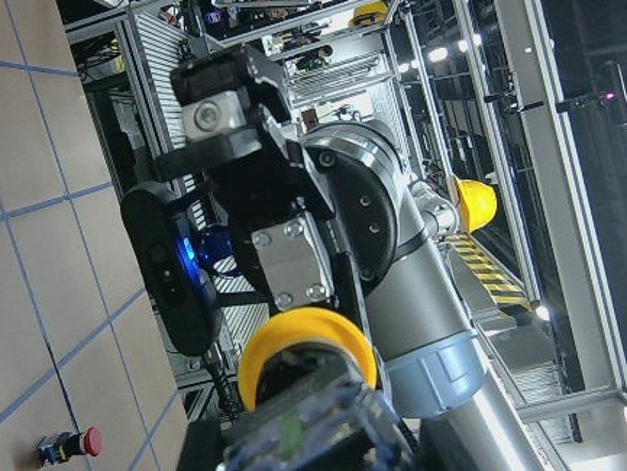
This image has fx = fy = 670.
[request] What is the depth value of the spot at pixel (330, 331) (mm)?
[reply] About 186 mm
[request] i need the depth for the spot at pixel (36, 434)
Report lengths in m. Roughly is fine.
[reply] About 0.90 m
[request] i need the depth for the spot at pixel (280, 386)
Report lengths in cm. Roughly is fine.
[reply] About 17 cm
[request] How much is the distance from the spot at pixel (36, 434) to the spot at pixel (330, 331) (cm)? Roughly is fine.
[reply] About 85 cm
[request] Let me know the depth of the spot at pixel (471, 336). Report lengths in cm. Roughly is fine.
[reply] About 43 cm
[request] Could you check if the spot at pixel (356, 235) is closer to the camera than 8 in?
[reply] No
